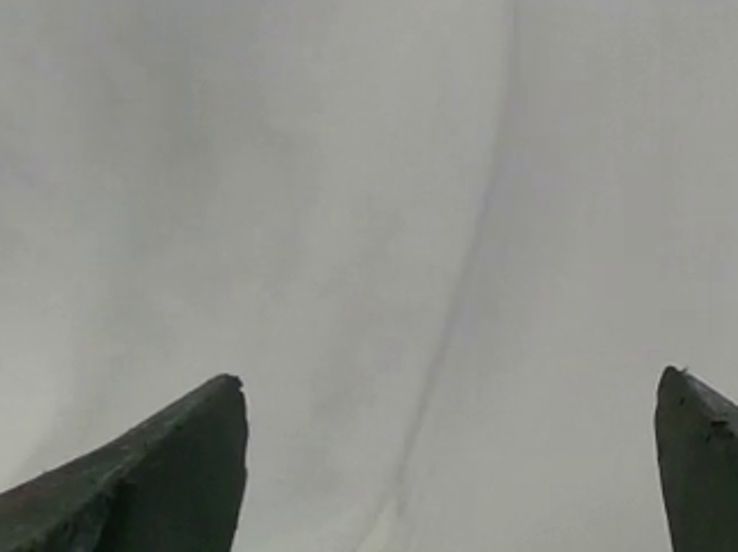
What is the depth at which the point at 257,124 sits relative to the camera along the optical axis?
24.8 centimetres

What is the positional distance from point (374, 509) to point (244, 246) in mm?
94

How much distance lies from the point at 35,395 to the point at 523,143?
15.9 centimetres

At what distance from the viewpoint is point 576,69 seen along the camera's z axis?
289mm

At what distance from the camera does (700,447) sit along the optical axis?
4.73 inches

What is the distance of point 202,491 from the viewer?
0.12m

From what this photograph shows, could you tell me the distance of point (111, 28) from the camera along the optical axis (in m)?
0.23

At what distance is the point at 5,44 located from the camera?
0.723 ft

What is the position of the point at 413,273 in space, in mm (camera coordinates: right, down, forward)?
(14, -1, 276)

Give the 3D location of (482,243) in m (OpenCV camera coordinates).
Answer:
(0.037, -0.010, 0.285)

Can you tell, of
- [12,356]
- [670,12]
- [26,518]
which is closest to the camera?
[26,518]

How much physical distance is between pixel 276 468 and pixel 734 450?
180 millimetres

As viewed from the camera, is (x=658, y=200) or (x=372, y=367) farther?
(x=658, y=200)

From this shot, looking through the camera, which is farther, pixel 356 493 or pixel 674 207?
pixel 674 207

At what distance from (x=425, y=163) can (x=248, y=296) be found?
66 mm

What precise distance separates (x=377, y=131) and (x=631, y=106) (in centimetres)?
9.7

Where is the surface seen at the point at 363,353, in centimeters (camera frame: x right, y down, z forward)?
(-0.1, 2.3, 27.3)

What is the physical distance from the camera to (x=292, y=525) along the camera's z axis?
0.893 ft

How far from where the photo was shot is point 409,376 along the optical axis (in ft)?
0.92

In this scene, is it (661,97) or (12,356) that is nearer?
(12,356)

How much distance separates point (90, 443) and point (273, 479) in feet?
0.17

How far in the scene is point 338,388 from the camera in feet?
0.89

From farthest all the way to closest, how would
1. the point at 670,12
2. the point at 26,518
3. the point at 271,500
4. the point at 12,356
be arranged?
the point at 670,12 → the point at 271,500 → the point at 12,356 → the point at 26,518
